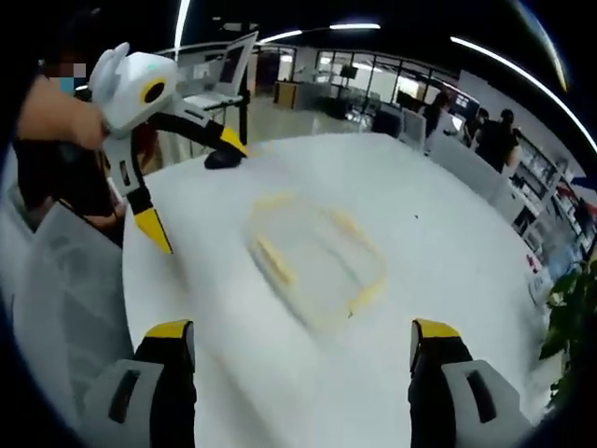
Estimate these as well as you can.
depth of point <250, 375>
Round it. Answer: 17 centimetres
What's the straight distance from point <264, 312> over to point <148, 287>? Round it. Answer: 18 centimetres
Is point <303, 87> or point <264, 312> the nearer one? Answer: point <264, 312>
